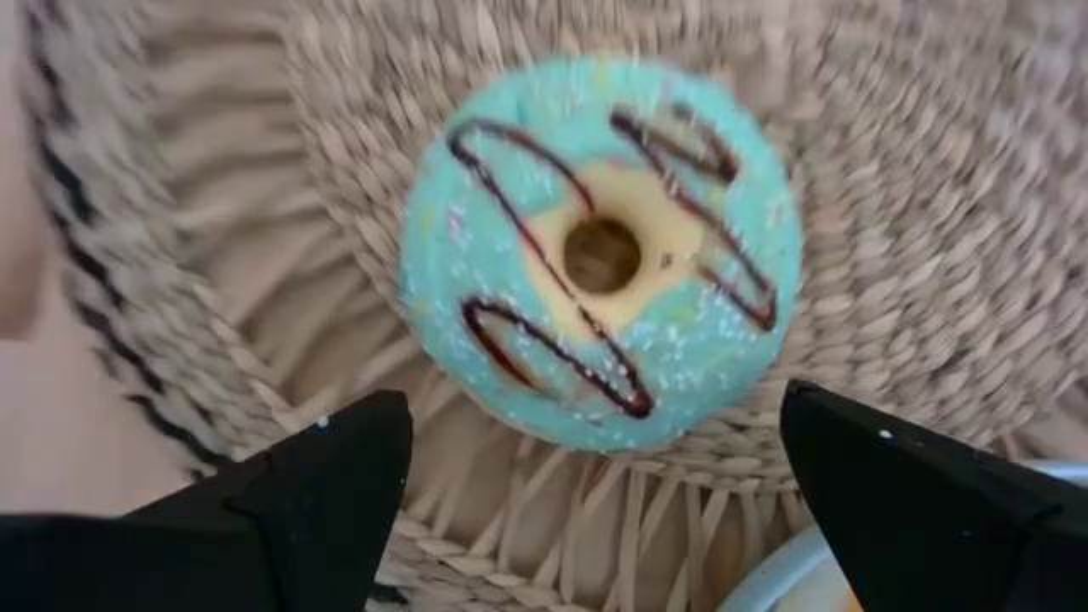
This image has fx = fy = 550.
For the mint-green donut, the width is 7.8 centimetres.
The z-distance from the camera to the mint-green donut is 10.8 centimetres.
